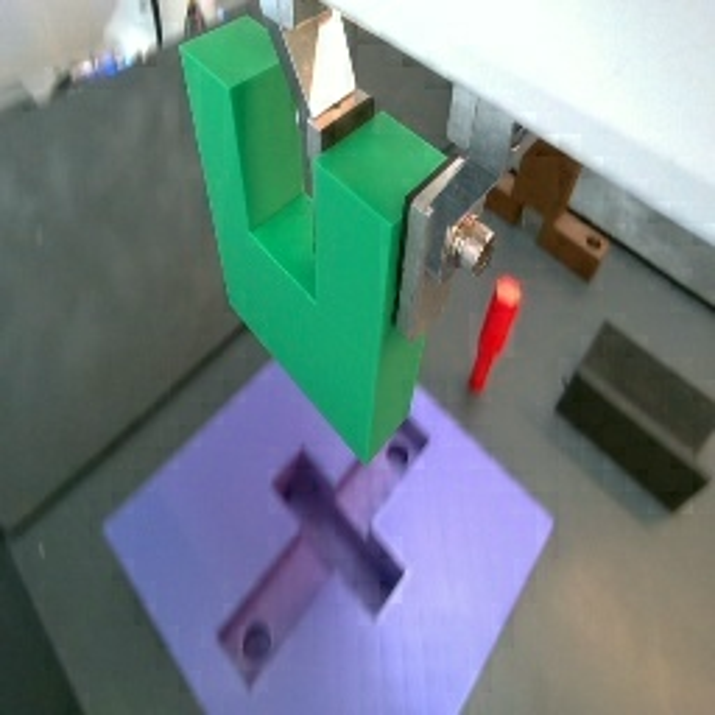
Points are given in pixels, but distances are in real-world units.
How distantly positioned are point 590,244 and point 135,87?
500mm

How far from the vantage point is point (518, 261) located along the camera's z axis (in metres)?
0.531

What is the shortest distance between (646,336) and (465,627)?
1.173 ft

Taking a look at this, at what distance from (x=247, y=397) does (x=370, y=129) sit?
0.793 ft

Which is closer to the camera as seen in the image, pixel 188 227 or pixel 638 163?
pixel 638 163

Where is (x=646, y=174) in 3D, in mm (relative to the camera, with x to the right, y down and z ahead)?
(43, -20, 62)

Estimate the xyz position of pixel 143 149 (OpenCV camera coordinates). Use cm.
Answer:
(-18.2, -14.0, 38.4)

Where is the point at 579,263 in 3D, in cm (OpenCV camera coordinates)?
(27.3, -8.6, 51.5)

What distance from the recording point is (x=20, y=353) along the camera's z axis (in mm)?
341

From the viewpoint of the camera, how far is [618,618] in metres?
0.341

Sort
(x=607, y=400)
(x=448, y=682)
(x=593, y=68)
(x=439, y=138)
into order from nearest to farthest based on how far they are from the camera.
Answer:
1. (x=593, y=68)
2. (x=448, y=682)
3. (x=607, y=400)
4. (x=439, y=138)

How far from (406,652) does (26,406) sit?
322mm

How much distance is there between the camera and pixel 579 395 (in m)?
0.401

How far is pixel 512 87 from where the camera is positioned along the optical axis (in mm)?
70

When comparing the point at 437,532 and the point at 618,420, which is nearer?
the point at 437,532

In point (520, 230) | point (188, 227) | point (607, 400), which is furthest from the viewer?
point (520, 230)

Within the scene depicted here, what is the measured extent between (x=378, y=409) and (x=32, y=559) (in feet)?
1.057

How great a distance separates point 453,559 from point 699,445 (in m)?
0.280

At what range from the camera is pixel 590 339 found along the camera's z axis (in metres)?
0.477

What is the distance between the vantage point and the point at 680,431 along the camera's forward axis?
413 millimetres

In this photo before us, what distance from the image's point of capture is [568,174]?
0.479 m

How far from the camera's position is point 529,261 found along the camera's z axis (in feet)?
1.744

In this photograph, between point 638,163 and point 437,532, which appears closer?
point 638,163
